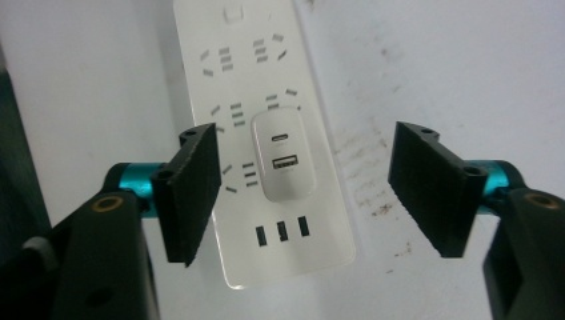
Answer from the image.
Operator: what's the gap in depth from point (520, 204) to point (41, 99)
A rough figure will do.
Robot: Around 17 cm
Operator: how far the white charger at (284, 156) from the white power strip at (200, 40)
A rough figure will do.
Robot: Around 11 cm
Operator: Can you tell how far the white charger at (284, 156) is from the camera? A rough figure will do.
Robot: Around 19 cm
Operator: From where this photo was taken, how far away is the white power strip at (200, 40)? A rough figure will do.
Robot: Around 21 cm
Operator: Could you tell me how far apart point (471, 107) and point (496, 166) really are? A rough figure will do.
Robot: Around 17 cm
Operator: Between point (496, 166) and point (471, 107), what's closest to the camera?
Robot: Point (496, 166)
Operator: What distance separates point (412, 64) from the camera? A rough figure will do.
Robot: Around 23 cm
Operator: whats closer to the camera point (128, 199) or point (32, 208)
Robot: Point (128, 199)
